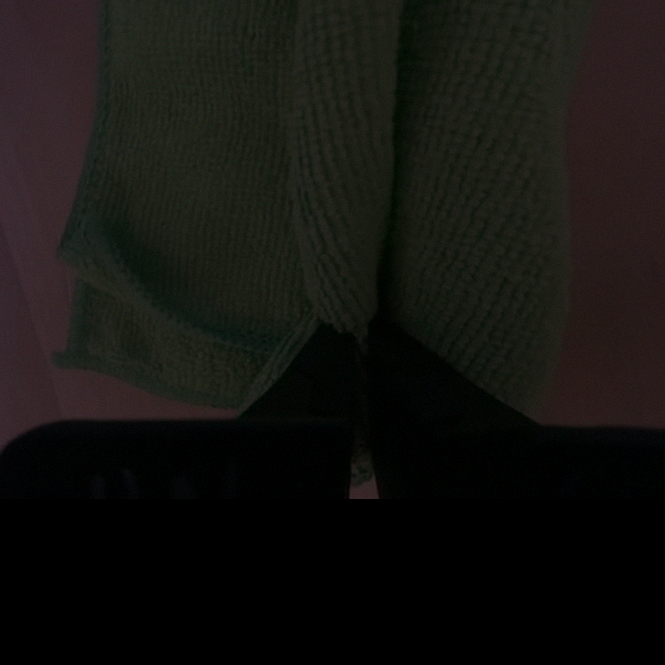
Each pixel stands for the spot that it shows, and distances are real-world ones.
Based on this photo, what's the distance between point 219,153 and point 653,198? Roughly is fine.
Roughly 4 in.

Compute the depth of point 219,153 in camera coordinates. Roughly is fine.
5 in, roughly.

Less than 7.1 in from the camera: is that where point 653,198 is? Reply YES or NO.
YES.

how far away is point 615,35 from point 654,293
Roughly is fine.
My estimate is 2 in.

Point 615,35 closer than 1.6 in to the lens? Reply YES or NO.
NO.

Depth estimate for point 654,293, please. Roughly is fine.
4 in or so.

